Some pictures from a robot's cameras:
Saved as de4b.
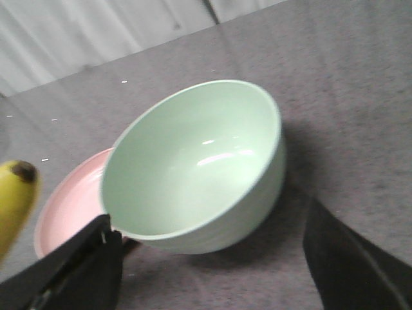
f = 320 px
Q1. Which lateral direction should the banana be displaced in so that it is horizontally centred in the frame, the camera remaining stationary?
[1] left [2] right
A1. 2

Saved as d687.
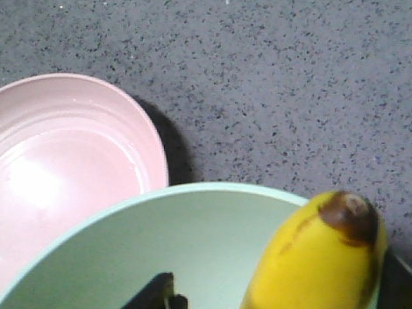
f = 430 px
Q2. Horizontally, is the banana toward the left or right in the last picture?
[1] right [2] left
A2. 1

